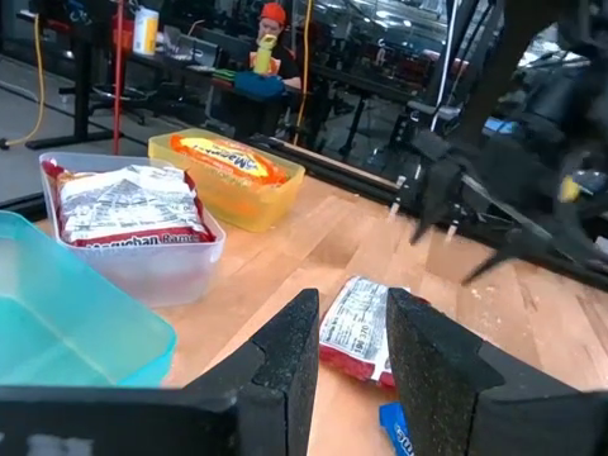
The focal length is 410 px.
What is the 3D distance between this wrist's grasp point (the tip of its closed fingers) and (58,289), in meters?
0.26

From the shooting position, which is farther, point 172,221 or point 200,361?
point 172,221

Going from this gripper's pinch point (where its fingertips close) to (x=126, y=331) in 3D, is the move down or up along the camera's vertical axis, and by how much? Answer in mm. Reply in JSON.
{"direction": "down", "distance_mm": 46}

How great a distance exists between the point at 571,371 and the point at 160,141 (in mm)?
558

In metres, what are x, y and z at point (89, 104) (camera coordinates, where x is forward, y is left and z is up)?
(2.854, 1.483, 0.854)

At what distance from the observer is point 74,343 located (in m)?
0.29

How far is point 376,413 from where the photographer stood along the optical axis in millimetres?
309

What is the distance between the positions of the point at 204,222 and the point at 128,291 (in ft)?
0.30

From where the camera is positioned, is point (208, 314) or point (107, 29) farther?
point (107, 29)

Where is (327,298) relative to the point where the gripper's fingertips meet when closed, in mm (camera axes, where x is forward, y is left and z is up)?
(325, -12, -54)

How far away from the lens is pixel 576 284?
68.7 centimetres

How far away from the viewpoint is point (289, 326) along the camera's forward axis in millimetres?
81

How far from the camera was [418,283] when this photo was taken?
20.59 inches

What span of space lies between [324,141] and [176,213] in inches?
130.30

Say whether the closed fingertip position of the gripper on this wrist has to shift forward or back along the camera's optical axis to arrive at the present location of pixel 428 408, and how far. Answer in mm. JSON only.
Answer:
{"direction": "back", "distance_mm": 35}

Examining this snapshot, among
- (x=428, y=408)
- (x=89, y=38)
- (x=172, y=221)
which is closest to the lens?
(x=428, y=408)

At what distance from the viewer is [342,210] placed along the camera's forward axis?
0.68 meters

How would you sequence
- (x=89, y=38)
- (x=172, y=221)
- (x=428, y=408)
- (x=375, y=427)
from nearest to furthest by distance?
(x=428, y=408) → (x=375, y=427) → (x=172, y=221) → (x=89, y=38)

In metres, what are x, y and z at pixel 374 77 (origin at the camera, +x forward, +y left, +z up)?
(3.383, -0.582, 1.242)

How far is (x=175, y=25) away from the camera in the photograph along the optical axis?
2.36 metres

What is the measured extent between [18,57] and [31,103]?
2.364 ft

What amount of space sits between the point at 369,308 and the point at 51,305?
0.26 metres

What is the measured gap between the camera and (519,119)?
36.0cm

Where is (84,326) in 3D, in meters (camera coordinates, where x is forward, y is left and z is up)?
(0.284, 0.152, -0.068)

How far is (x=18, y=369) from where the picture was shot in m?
0.26

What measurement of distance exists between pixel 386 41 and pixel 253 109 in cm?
167.6

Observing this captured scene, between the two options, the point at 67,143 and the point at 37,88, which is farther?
the point at 37,88
